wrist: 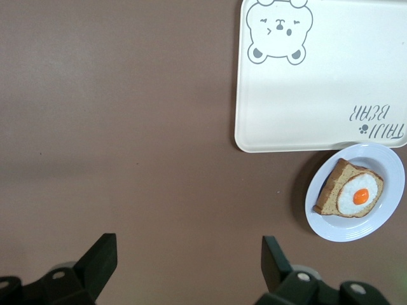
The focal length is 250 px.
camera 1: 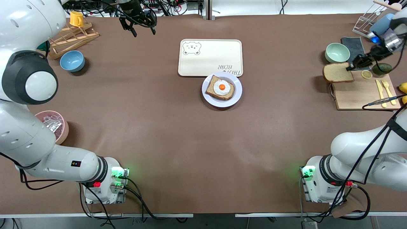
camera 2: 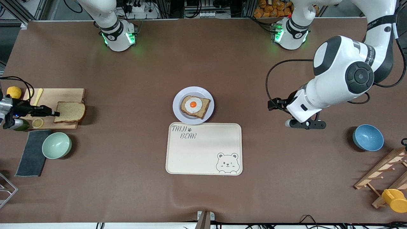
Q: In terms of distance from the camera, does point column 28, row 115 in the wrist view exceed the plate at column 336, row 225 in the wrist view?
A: Nope.
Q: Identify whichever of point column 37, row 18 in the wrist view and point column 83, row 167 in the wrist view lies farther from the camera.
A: point column 83, row 167 in the wrist view
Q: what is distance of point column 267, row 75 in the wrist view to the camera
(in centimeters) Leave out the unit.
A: 42
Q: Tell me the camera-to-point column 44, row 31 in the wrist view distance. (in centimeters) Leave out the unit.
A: 36
